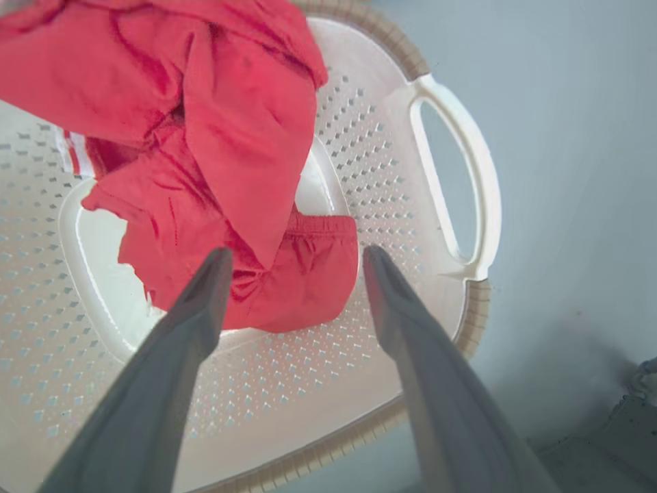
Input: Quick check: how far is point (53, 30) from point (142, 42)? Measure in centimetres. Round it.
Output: I'd say 4 cm.
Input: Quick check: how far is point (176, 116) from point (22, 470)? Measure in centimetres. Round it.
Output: I'd say 20 cm.
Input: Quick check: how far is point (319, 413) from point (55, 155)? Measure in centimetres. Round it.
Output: I'd say 24 cm.
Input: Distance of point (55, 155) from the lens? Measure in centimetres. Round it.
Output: The depth is 21 cm.
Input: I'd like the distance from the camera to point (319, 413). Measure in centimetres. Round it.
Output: Maybe 22 cm.
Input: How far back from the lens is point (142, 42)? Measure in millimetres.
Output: Roughly 151 mm from the viewpoint.
